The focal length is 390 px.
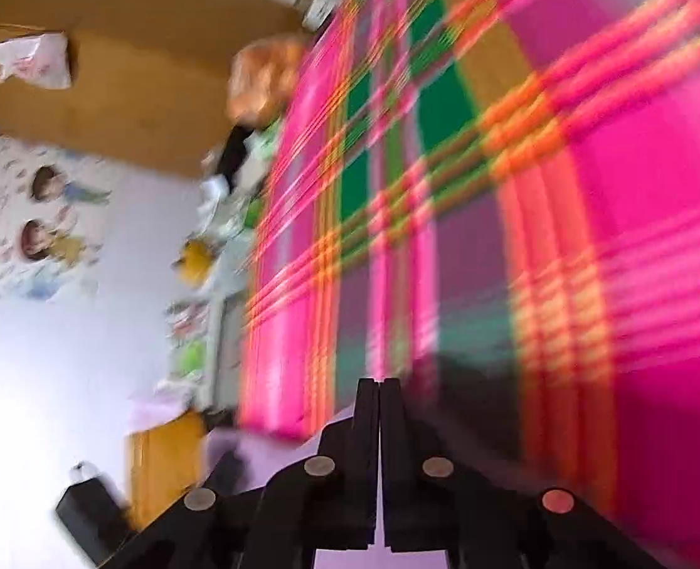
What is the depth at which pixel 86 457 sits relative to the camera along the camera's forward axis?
1.266 metres

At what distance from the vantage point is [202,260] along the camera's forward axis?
1.502 m

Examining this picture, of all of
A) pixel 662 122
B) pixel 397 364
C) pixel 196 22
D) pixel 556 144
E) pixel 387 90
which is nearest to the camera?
pixel 662 122

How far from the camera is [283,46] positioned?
0.900m

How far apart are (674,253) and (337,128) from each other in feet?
0.710

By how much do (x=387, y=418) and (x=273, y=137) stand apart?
0.914 metres

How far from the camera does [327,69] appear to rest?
0.986ft

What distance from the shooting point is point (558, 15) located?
8.9cm

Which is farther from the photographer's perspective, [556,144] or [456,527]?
[556,144]

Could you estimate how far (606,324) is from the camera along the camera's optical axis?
0.220ft

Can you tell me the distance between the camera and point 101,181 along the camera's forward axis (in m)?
1.565

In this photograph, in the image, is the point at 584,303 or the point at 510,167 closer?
the point at 584,303

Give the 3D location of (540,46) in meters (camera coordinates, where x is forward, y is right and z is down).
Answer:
(0.095, 0.059, -0.078)

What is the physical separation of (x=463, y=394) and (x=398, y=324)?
4.0 cm

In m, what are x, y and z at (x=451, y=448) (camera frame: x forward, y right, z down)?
(0.084, 0.024, 0.039)

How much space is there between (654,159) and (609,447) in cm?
6.3

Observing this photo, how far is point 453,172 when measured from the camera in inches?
4.86
